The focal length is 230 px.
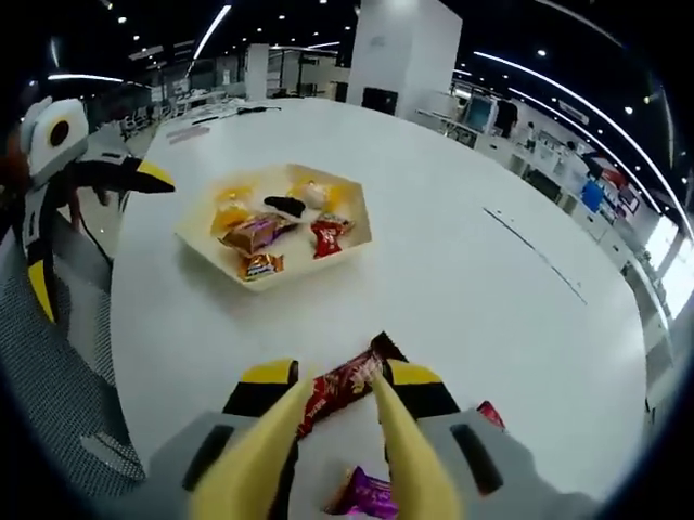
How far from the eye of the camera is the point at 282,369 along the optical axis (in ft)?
0.301

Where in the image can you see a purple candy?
[363, 493]

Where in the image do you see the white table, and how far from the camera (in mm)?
(467,271), 243 mm

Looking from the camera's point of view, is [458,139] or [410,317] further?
[458,139]

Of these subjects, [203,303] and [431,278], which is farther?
[431,278]

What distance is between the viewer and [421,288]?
0.709ft

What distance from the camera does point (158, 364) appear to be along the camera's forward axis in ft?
0.406

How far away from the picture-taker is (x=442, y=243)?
0.898ft

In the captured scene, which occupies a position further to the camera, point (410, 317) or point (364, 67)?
point (364, 67)

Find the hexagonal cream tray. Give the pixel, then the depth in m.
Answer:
[352,207], 0.267 m

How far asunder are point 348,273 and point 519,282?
237mm

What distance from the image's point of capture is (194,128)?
61.5 cm

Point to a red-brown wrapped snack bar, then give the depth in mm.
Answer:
[348,381], 134 mm

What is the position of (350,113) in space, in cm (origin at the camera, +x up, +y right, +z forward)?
(72.1, 3.6, 93.1)

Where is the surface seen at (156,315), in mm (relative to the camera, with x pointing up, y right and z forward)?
(-48, -169, 152)

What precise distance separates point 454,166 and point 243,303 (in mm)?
611

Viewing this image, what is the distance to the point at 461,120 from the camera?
75.14 inches

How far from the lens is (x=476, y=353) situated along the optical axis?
0.552 feet

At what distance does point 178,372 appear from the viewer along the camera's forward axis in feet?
0.412

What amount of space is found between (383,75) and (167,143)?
9.096ft

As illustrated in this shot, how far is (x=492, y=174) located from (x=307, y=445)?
801mm
